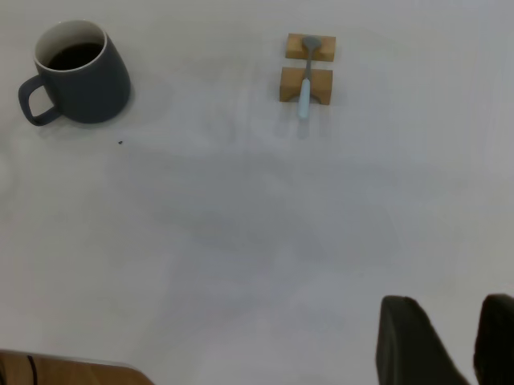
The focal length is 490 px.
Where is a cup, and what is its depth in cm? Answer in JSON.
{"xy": [77, 71], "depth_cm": 50.6}
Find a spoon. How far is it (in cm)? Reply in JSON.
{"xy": [306, 83], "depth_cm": 56.2}
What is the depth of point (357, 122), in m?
0.568
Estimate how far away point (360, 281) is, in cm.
47.6
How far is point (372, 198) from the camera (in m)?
0.521
